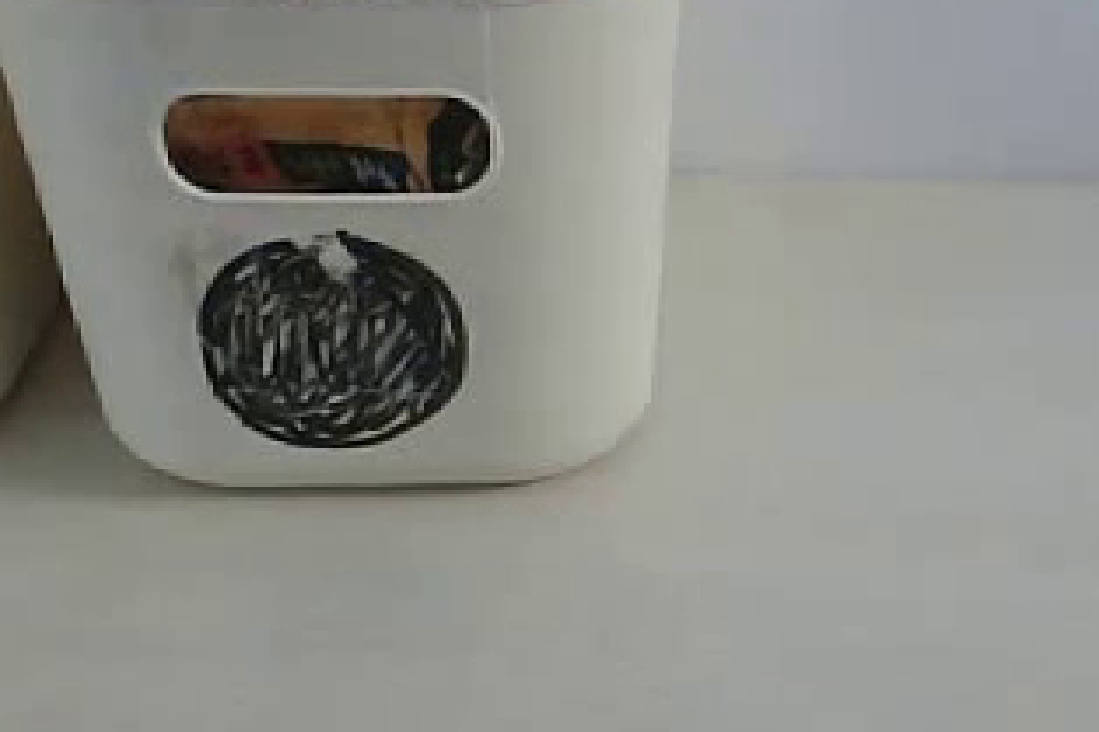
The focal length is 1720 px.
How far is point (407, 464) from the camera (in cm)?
47.2
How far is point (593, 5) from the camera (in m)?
0.399
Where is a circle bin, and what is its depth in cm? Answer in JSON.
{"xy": [572, 208], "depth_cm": 43.2}
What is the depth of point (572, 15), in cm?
39.8
